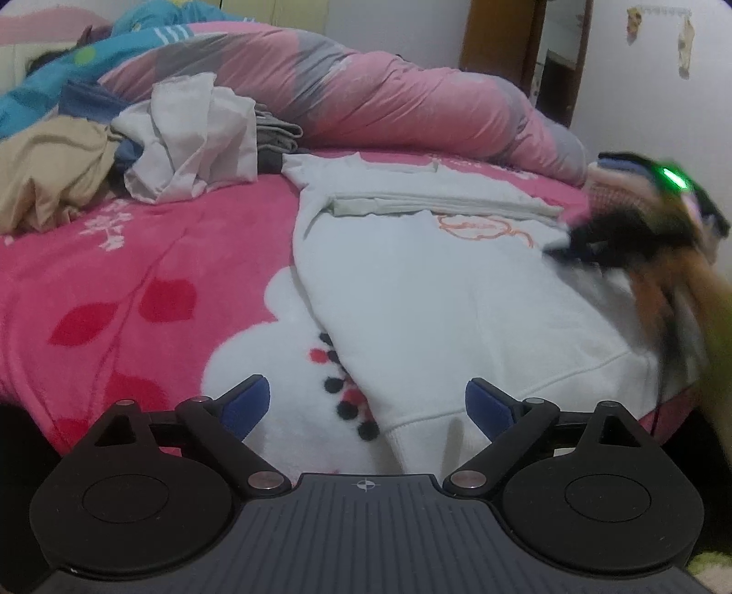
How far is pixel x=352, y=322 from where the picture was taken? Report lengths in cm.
20.7
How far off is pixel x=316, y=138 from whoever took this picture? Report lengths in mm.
663
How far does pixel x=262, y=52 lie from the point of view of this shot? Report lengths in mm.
490
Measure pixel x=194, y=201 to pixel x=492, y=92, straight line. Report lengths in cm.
80.0
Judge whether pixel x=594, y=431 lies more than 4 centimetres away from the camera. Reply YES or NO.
YES
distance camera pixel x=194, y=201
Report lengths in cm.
35.9
